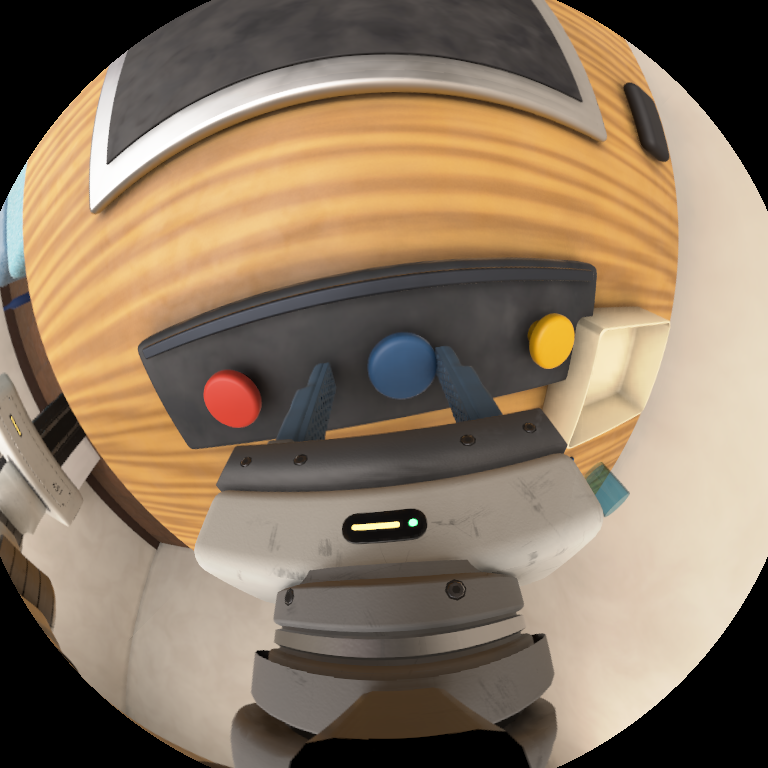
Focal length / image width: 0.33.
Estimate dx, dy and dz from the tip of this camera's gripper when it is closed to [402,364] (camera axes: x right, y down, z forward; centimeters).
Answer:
(1.1, -0.1, -1.2)

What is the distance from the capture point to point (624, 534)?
0.39 m

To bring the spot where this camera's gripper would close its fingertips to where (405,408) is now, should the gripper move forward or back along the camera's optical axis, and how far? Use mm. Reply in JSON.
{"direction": "forward", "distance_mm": 37}

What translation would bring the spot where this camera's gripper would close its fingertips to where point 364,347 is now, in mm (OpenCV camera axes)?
(-13, -14, 7)

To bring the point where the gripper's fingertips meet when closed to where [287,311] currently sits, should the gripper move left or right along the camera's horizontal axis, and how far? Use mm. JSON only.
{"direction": "left", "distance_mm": 59}

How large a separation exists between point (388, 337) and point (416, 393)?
41 millimetres

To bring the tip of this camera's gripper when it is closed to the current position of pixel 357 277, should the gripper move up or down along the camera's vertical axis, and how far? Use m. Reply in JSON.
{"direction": "up", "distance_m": 0.056}

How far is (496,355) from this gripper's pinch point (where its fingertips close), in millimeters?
93

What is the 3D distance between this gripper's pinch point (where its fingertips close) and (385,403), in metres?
0.04

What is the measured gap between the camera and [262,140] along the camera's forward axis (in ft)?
0.35

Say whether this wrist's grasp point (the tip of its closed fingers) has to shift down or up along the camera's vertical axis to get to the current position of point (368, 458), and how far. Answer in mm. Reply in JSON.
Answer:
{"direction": "down", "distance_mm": 32}

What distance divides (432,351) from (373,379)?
4.0cm

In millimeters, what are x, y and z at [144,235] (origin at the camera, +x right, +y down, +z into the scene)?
(-206, -127, 120)

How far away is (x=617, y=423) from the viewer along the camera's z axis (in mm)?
227

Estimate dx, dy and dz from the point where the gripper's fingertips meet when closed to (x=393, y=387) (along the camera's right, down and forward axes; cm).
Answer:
(0.6, 1.3, -0.5)

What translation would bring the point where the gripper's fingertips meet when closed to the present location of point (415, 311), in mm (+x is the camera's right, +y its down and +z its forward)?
(21, -38, -1)

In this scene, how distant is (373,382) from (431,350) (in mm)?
41

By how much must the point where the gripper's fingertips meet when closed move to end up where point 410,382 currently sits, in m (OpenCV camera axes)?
(0.017, 0.009, -0.005)

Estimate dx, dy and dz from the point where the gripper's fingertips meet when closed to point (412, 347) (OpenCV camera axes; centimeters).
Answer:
(1.7, -1.1, -1.7)

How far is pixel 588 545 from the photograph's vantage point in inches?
20.99
